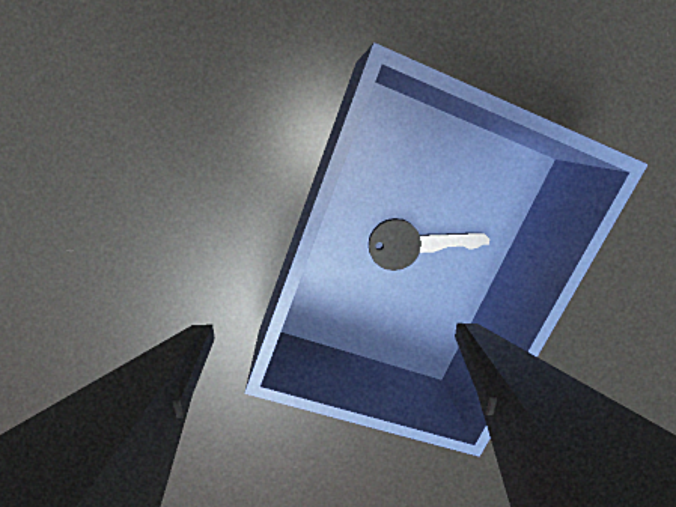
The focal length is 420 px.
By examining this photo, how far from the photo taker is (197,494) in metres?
0.25

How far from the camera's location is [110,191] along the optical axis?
0.19 meters

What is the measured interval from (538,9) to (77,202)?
0.22 metres

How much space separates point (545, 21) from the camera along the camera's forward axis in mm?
181

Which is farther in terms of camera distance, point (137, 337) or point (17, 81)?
point (137, 337)

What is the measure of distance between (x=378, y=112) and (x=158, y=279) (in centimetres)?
12.9

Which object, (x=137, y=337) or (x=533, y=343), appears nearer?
(x=533, y=343)

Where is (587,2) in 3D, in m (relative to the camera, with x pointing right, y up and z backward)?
(0.106, 0.107, -0.179)

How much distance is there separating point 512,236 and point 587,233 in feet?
0.15

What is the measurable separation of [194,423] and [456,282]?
159 millimetres

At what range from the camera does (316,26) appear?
0.18m

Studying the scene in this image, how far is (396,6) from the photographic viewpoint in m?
0.17

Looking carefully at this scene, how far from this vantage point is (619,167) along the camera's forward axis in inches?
5.89

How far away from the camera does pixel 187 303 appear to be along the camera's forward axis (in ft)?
0.69

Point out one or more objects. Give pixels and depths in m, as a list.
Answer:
- bin [435, 184]: 0.196 m
- key [411, 242]: 0.200 m

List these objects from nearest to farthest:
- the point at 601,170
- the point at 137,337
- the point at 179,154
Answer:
the point at 601,170 → the point at 179,154 → the point at 137,337

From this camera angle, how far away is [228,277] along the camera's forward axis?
0.21m

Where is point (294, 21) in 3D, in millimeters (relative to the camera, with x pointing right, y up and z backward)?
(-18, 95, -174)
